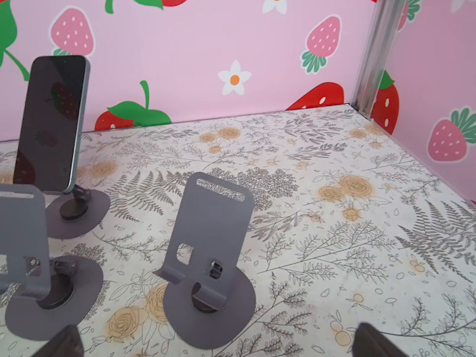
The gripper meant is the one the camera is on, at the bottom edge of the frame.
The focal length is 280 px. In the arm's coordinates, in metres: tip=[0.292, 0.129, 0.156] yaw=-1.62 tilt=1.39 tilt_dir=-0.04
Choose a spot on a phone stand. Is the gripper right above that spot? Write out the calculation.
Phone stand: at (210, 293)
Going straight down, the gripper lands: below the image
Gap right in the image: about -0.009 m
Gap up in the image: about 0.075 m
Image right, in the arm's axes = (cos(yaw), sin(yaw)) = (cos(-1.62), sin(-1.62)) = (-0.049, -0.999)
Image up, in the arm's axes = (-sin(yaw), cos(yaw)) = (0.999, -0.049)
Move = gap right * image right + gap up * image up = -0.009 * (-0.049, -0.999) + 0.075 * (0.999, -0.049) = (0.075, 0.005) m
New position = tip + move = (0.292, 0.129) + (0.075, 0.005) = (0.367, 0.134) m
Length of the move = sqrt(0.075^2 + 0.005^2) = 0.075 m
Lined up (within 0.02 m)? 0.075 >= 0.02, so no
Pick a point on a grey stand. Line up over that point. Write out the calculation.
Grey stand: at (78, 211)
Going straight down, the gripper lands: below the image
Gap right in the image: about -0.179 m
Gap up in the image: about 0.215 m
Image right, in the arm's axes = (cos(yaw), sin(yaw)) = (cos(-1.62), sin(-1.62)) = (-0.049, -0.999)
Image up, in the arm's axes = (-sin(yaw), cos(yaw)) = (0.999, -0.049)
Move = gap right * image right + gap up * image up = -0.179 * (-0.049, -0.999) + 0.215 * (0.999, -0.049) = (0.224, 0.168) m
New position = tip + move = (0.292, 0.129) + (0.224, 0.168) = (0.516, 0.297) m
Length of the move = sqrt(0.224^2 + 0.168^2) = 0.280 m
Lined up to begin with (within 0.02 m)? 0.280 >= 0.02, so no
